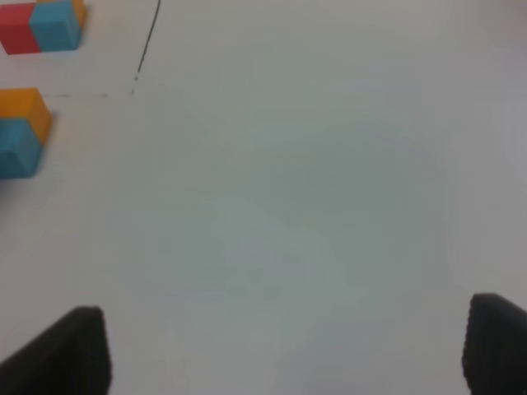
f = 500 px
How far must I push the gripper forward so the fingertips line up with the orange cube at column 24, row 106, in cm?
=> 33
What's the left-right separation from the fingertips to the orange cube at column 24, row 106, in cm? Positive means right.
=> -19
